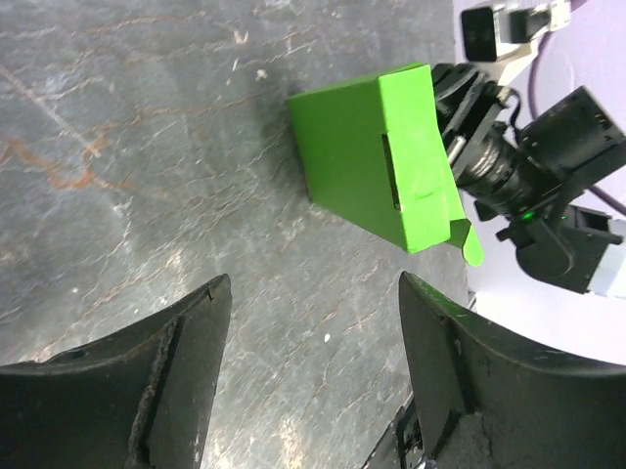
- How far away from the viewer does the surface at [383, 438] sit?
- About 401 mm
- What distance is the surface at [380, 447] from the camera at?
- About 396 mm
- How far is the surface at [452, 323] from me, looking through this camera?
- About 97 mm
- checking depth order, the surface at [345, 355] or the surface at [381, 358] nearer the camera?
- The surface at [345, 355]
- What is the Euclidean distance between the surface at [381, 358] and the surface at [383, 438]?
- About 86 mm
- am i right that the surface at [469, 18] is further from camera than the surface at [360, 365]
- Nope
